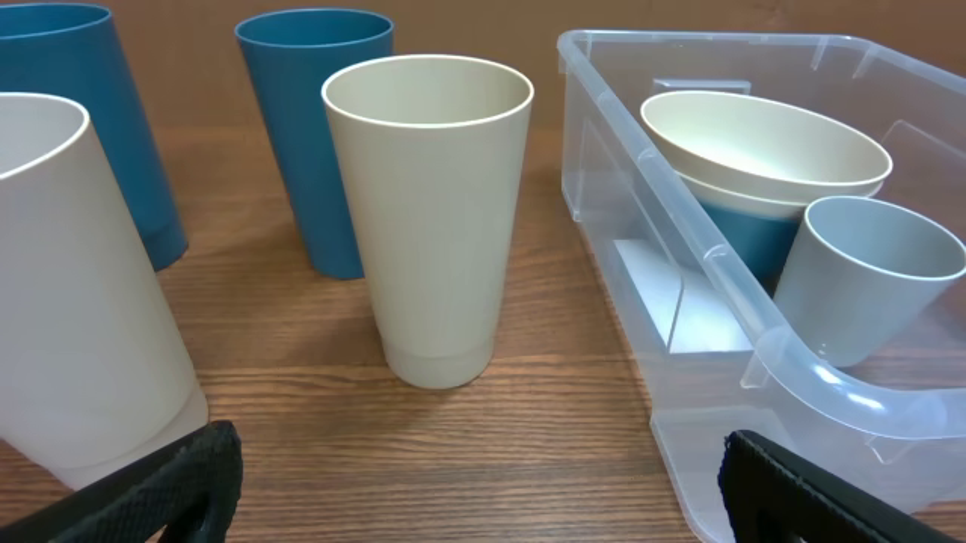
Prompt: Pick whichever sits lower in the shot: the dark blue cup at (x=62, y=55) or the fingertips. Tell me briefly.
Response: In the shot, the fingertips appear lower than the dark blue cup at (x=62, y=55).

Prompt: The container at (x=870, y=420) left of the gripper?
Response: Nope.

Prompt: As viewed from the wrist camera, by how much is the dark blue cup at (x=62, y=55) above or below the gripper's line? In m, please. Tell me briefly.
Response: Roughly 0.063 metres up.

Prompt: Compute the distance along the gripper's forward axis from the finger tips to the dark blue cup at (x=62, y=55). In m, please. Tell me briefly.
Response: Roughly 0.212 metres ahead of the tips.

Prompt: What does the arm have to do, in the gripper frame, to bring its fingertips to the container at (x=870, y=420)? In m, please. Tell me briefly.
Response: It's 0.104 metres right, 0.021 metres down and 0.029 metres forward.

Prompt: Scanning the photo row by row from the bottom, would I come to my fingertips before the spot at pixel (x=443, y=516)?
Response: Nope.

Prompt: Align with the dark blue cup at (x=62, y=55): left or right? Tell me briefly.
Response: Left.

